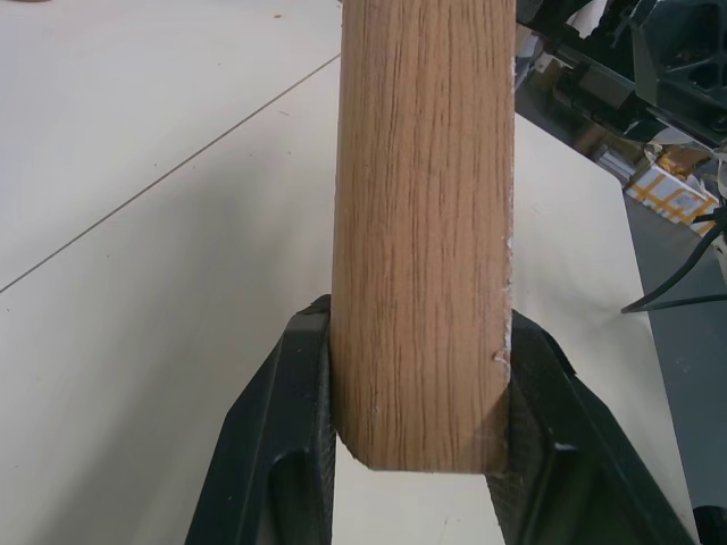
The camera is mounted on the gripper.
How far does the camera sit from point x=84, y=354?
Looks like 17.6 centimeters.

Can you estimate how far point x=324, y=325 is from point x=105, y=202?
The distance is about 19.2 centimeters.

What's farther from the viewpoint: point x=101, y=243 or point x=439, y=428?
Point x=101, y=243 is the farther one.

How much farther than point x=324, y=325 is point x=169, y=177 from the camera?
Around 16.7 centimeters deeper.

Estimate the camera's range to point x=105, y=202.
I'd estimate 22.4 centimeters.

